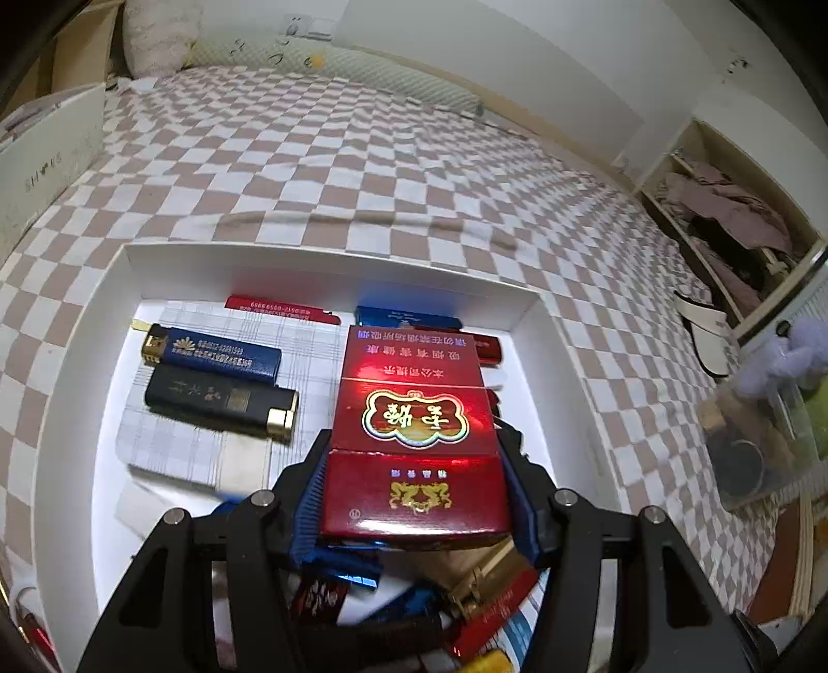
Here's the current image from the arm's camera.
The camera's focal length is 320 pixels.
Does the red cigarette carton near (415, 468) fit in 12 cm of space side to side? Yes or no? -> yes
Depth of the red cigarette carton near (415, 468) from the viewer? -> 9.2 cm
